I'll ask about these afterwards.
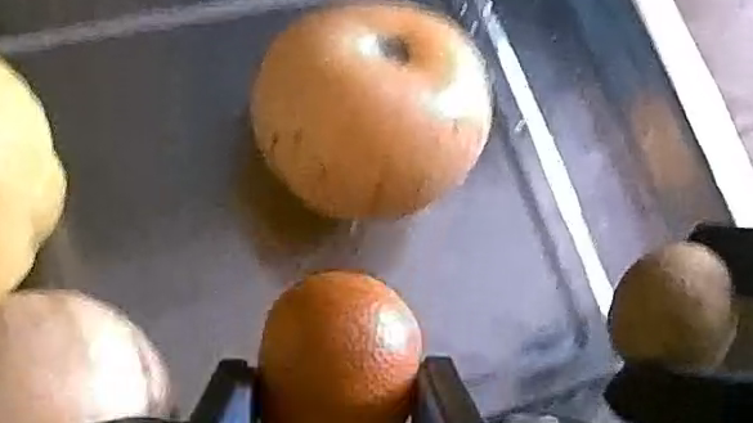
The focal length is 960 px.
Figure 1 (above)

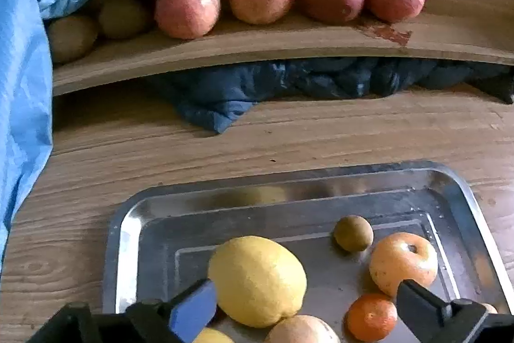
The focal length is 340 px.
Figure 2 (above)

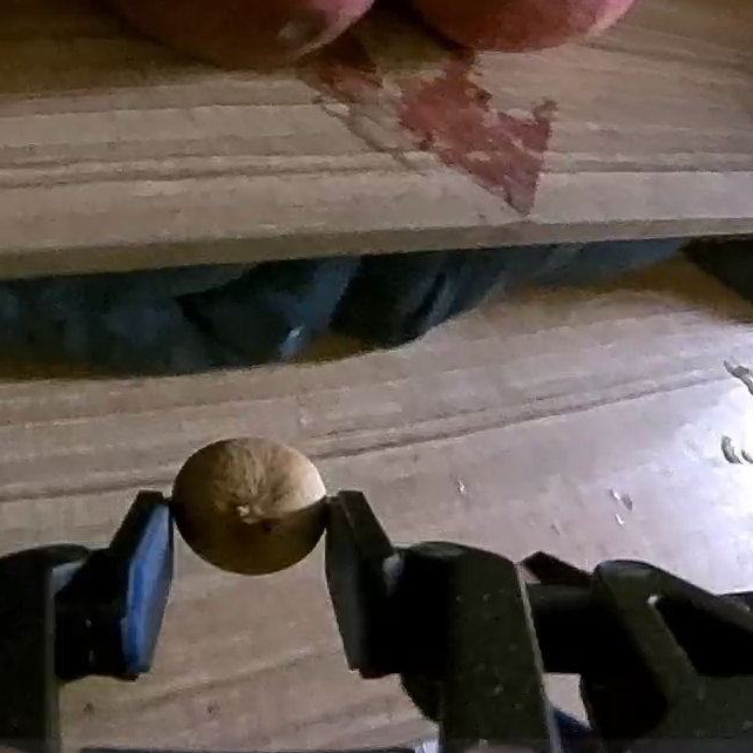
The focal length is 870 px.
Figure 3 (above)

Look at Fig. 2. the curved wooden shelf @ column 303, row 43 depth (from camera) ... 11.7 in
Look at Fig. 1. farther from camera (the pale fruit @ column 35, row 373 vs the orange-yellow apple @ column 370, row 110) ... the orange-yellow apple
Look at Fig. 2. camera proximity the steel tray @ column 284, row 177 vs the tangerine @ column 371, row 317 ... the tangerine
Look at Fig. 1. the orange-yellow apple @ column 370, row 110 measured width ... 2.0 in
